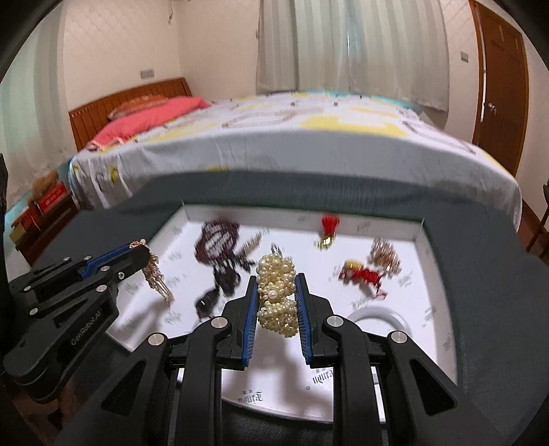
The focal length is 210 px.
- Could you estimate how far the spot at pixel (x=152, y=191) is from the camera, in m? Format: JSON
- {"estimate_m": 0.434}
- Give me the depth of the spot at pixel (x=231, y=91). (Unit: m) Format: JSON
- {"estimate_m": 1.647}
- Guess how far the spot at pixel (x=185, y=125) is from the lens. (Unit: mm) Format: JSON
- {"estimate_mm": 751}
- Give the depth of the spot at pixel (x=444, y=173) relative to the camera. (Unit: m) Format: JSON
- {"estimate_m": 0.328}
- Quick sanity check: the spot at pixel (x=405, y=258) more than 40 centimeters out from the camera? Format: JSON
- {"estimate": false}
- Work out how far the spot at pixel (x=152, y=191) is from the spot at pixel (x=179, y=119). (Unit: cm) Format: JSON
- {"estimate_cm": 83.9}
